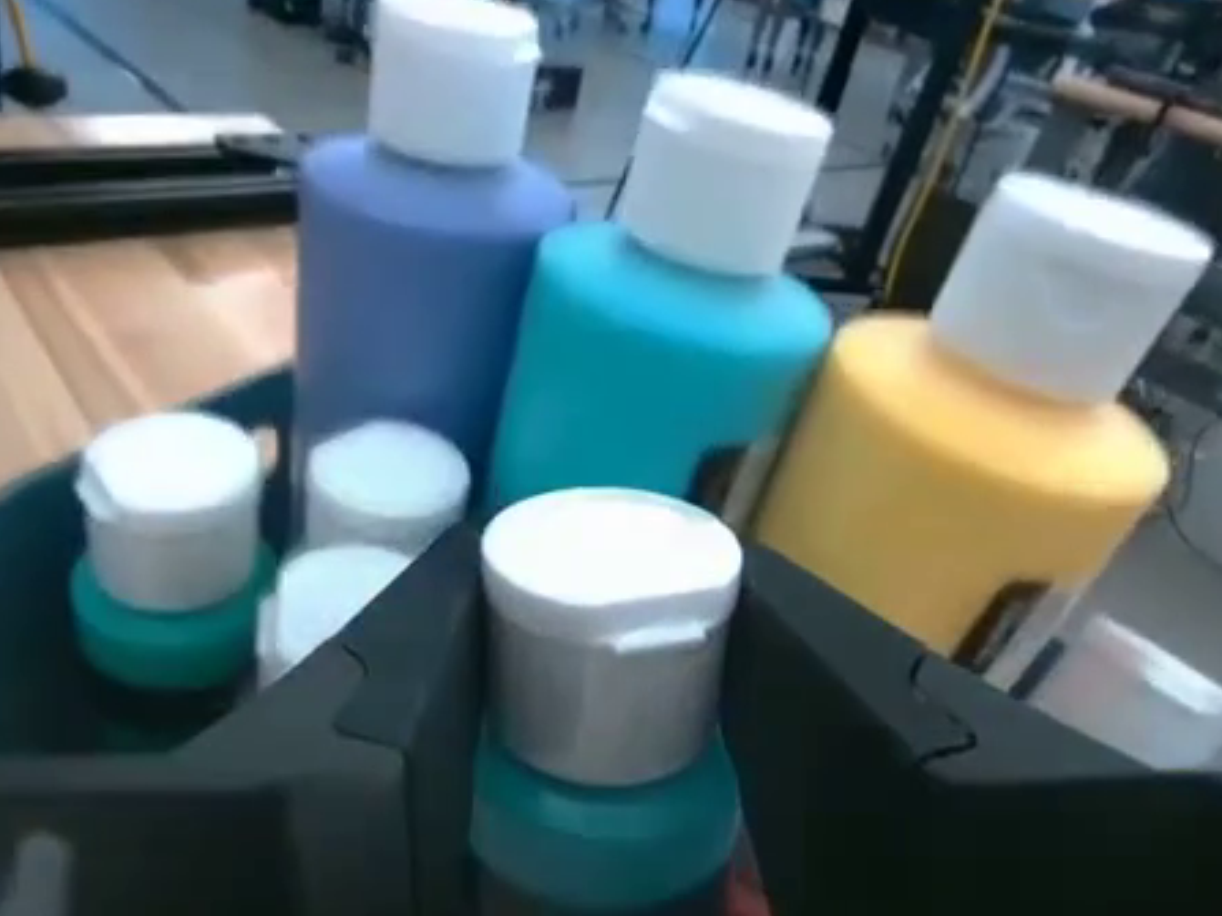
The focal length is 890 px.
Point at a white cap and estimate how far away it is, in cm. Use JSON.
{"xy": [731, 140], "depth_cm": 12.5}
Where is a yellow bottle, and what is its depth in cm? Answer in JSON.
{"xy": [971, 474], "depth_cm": 11.6}
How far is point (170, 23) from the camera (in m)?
4.182
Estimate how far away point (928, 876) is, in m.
0.059
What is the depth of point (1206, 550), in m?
2.022
